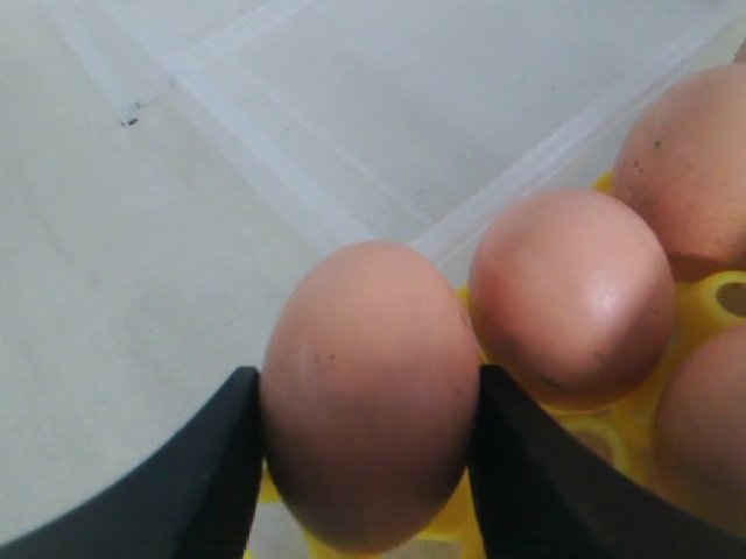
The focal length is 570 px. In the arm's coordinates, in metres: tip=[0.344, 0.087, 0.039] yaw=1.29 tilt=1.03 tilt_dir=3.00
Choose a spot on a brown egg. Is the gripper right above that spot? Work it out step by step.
Brown egg: at (368, 393)
Going straight down, the gripper lands at: (369, 425)
Offset right in the picture ≈ 0.007 m
Offset up in the picture ≈ -0.008 m (as if seen from straight overhead; perspective puts the point's pixel above the landing spot)
Picture right, in the arm's axes = (cos(yaw), sin(yaw)) = (cos(1.29), sin(1.29)) = (0.277, 0.961)
Picture up, in the arm's axes = (-sin(yaw), cos(yaw)) = (-0.961, 0.277)
Move = offset right · picture right + offset up · picture up = 0.007 · (0.277, 0.961) + (-0.008) · (-0.961, 0.277) = (0.010, 0.005) m
Target = tip + move = (0.344, 0.087) + (0.010, 0.005) = (0.354, 0.092) m
Distance to move = √(0.010² + 0.005²) = 0.011 m
Lined up (within 0.02 m)? 0.011 < 0.02, so yes
